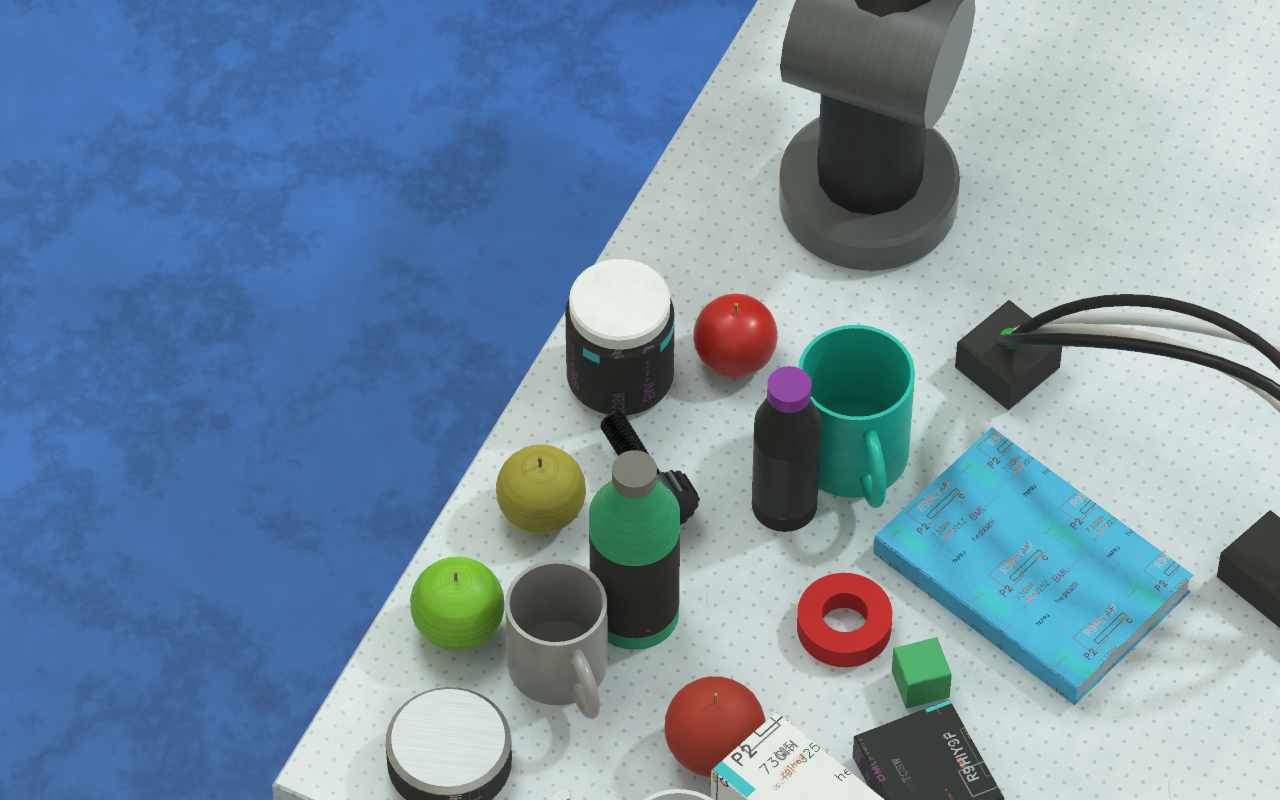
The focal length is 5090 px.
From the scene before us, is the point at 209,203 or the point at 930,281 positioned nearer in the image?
the point at 930,281

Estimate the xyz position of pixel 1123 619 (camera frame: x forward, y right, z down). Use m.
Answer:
(3.512, 0.334, 0.151)

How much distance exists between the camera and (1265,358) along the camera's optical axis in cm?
366.6

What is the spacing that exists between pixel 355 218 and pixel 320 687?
19.49 inches

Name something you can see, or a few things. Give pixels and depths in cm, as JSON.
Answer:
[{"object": "jar", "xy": [619, 337], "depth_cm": 355.9}, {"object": "bottle", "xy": [786, 452], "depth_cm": 349.9}]

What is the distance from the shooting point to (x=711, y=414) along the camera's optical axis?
363.8 centimetres

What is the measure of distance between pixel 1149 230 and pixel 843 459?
1.093 ft

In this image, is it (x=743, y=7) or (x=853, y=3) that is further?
(x=743, y=7)

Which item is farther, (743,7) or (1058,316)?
(743,7)

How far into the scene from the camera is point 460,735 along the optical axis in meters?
3.444

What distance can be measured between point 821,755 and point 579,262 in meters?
1.216

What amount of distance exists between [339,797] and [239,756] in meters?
0.807

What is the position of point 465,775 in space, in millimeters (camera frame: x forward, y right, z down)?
(3426, -117, 253)

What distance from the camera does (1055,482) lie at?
357.7cm

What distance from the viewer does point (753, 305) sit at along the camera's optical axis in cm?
362.8

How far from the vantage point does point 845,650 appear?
11.487 ft

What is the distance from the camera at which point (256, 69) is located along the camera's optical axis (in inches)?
183.97

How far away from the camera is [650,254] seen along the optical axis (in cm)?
371.9
